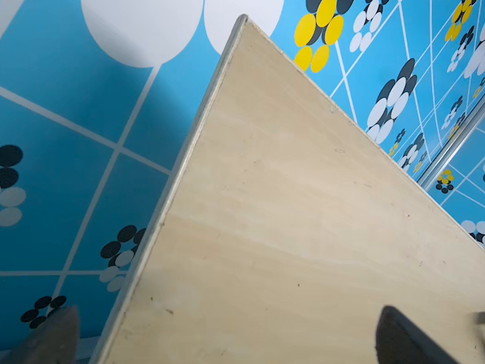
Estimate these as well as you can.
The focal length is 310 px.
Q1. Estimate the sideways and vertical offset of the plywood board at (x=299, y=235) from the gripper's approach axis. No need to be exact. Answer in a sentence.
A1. Move the gripper 5 cm right and 4 cm down.

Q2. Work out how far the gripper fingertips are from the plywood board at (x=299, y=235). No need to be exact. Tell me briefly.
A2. Around 10 cm, I'd say.

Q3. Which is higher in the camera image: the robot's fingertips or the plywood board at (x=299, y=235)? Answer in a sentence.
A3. In the camera image, the plywood board at (x=299, y=235) appears higher than the robot's fingertips.

